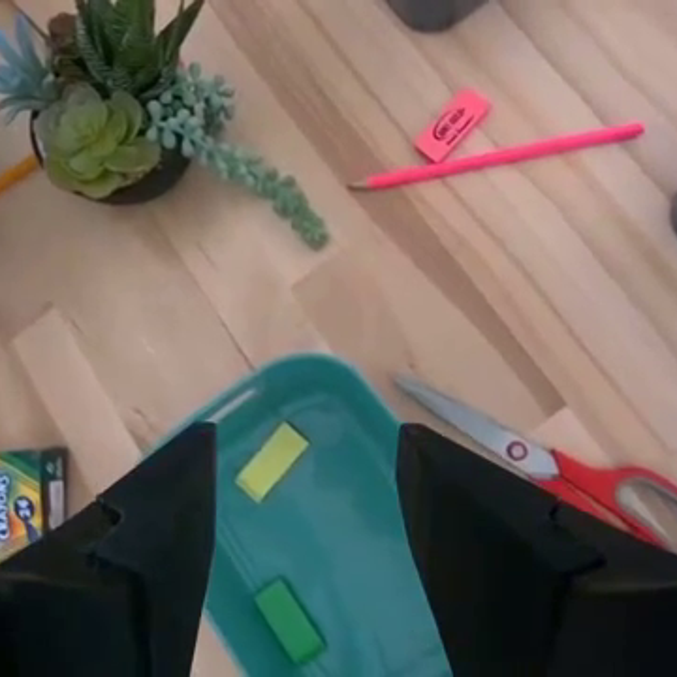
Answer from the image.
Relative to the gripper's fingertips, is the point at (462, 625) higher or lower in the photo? lower
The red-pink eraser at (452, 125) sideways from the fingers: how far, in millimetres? right by 110 millimetres
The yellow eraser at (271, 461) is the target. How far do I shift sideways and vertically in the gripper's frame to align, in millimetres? left by 1 millimetre, then down by 141 millimetres
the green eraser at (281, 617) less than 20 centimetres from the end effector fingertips no
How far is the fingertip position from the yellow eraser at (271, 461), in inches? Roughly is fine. 11 inches
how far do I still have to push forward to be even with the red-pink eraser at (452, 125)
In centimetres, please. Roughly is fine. 30 centimetres
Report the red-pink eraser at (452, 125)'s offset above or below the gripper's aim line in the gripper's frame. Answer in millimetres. up by 51 millimetres
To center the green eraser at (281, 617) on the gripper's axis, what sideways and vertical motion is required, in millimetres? right by 4 millimetres, then down by 221 millimetres
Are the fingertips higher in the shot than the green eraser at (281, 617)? yes
